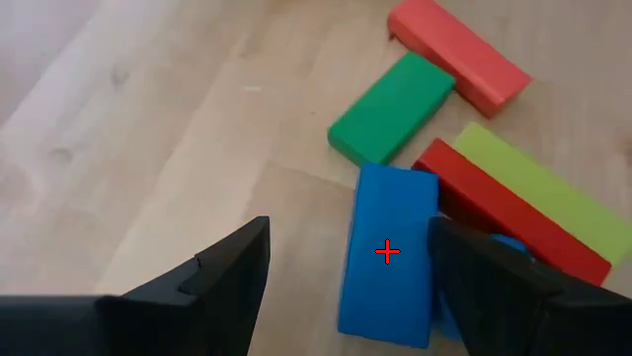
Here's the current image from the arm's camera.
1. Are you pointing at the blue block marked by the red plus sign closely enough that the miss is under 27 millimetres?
Yes
